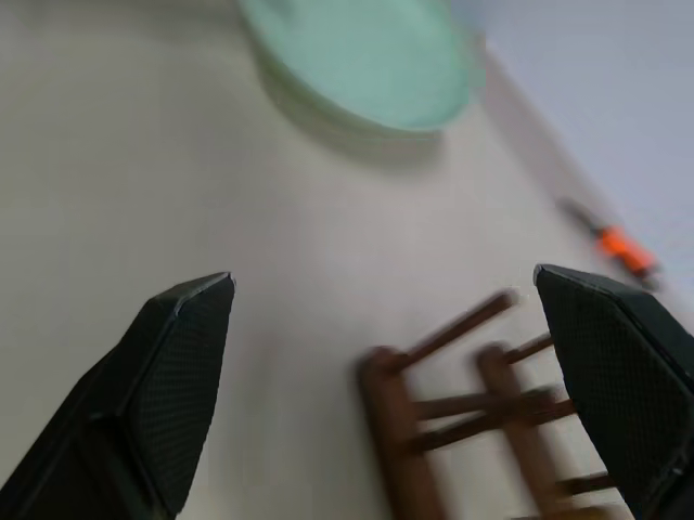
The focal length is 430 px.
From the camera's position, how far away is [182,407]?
0.235ft

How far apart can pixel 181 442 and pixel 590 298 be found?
7.7 cm

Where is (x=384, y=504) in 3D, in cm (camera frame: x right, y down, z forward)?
(2.0, 11.4, 19.7)

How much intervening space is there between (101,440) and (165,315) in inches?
0.81

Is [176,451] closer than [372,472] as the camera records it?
Yes

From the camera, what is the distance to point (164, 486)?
0.065 m

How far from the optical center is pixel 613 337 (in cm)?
7.2

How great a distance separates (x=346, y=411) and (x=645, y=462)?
163 mm

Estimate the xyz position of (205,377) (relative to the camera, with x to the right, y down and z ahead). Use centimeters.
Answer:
(-2.6, 2.3, 8.2)

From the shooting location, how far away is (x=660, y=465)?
0.062 metres

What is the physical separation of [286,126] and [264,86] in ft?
0.120

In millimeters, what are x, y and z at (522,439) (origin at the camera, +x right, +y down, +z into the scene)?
(110, 110, 259)

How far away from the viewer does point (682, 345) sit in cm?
6.3

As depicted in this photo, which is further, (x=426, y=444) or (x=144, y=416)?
(x=426, y=444)

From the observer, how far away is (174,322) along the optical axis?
0.229ft

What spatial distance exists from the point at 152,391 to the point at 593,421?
0.076m

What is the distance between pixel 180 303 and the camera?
0.074 m

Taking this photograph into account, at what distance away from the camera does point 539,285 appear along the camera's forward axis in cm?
10.0

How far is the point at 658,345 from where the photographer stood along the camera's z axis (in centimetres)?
6.3

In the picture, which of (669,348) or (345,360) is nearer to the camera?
(669,348)

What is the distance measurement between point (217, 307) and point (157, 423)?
31 mm
